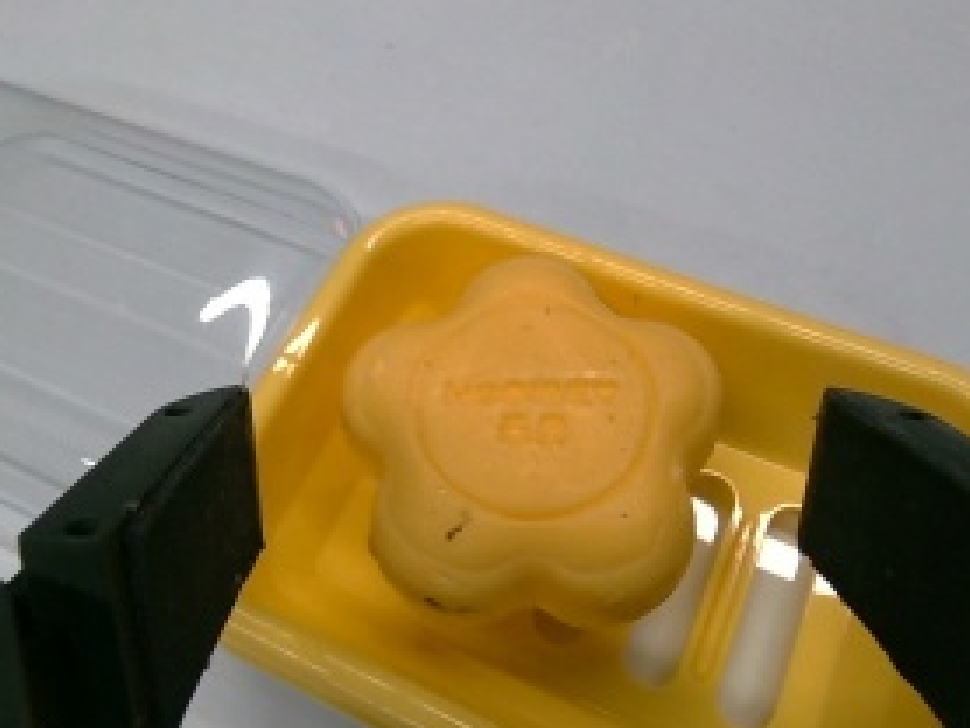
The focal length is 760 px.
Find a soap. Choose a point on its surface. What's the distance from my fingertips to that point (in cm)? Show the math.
Where the fingertips would meet: at (524, 450), depth ≈ 11.2 cm
Soap: at (530, 404), depth ≈ 12.0 cm
Ahead = object depth − fingertip depth = 12.0 − 11.2 = 0.8 cm
Right of the fingertips ≈ 0.2 cm
Down from the fingertips ≈ -0.7 cm
Total distance = √(ahead² + right² + down²) = √(0.8² + 0.2² + (-0.7)²) = 1.1 cm
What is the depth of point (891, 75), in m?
0.209
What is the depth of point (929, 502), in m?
0.075
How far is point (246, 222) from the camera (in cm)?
19.9
